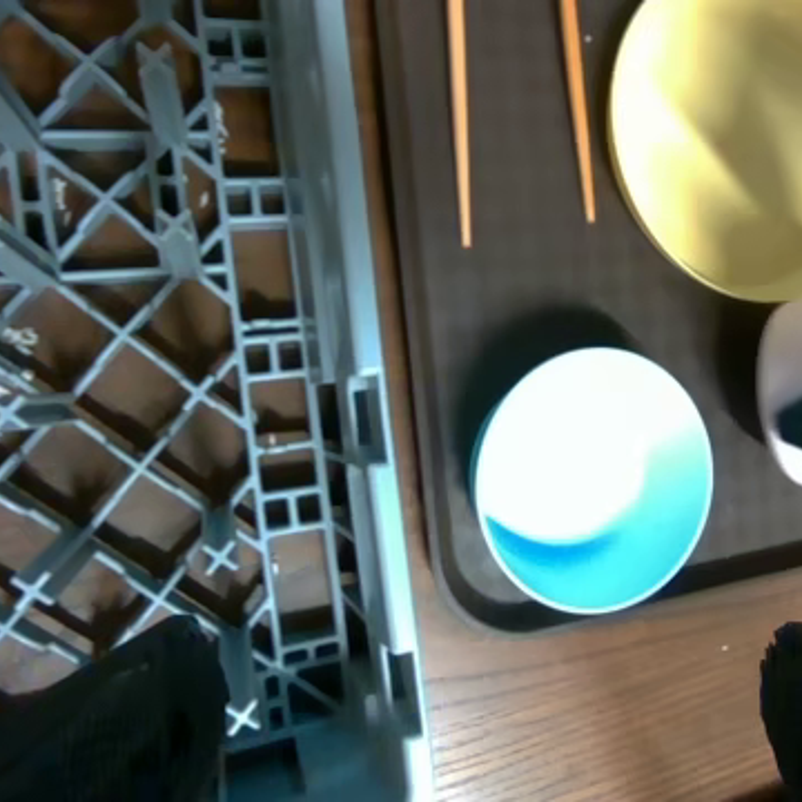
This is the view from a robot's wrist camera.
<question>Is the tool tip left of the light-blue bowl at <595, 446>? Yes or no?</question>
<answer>yes</answer>
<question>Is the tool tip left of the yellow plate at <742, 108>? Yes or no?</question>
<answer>yes</answer>
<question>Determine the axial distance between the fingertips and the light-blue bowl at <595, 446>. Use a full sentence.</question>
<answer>The light-blue bowl at <595, 446> lies ahead of the gripper tips, along the gripper axis, by 10.0 inches.</answer>
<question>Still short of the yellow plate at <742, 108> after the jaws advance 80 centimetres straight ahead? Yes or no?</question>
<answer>no</answer>
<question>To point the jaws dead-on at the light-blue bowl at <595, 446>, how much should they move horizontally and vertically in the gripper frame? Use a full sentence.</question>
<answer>The in-plane displacement from the gripper axis to the light-blue bowl at <595, 446> amounts to 2.2 inches right and 4.4 inches down.</answer>
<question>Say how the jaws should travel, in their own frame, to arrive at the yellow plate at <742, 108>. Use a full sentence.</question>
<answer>Using the gripper's own axes, the move from the fingertips to the yellow plate at <742, 108> is 5.6 inches right, 1.7 inches up and 14.5 inches forward.</answer>
